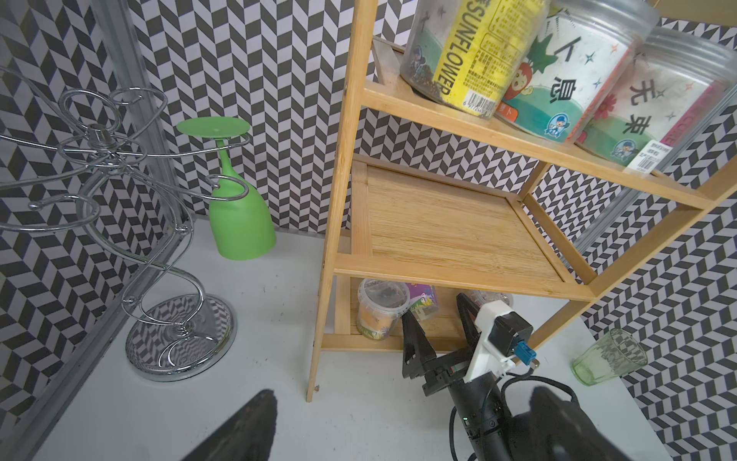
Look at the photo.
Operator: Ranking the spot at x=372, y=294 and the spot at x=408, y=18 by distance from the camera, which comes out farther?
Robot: The spot at x=408, y=18
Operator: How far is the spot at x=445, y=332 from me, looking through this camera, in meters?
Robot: 0.402 m
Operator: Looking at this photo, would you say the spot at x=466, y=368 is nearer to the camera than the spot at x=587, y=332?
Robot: Yep
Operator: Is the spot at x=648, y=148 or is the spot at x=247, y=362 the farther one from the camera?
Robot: The spot at x=247, y=362
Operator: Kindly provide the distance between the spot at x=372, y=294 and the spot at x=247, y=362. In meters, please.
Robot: 0.293 m
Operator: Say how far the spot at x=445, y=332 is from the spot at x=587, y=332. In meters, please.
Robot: 0.630 m
